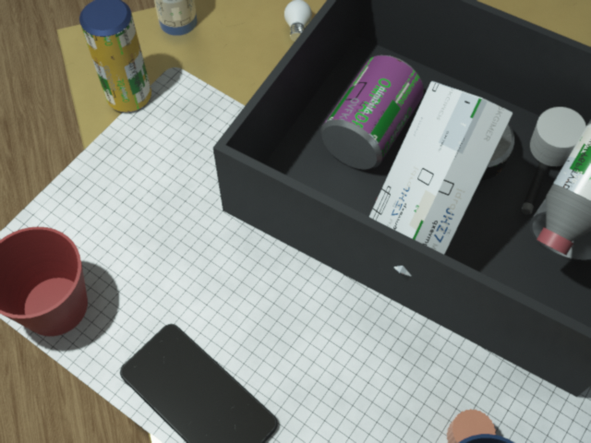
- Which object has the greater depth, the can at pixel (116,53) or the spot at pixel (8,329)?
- the spot at pixel (8,329)
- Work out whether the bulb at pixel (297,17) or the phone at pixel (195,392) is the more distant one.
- the bulb
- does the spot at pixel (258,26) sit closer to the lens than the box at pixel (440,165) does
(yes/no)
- no
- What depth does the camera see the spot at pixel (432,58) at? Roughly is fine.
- approx. 882 mm
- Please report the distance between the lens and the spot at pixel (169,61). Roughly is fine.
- approx. 906 mm
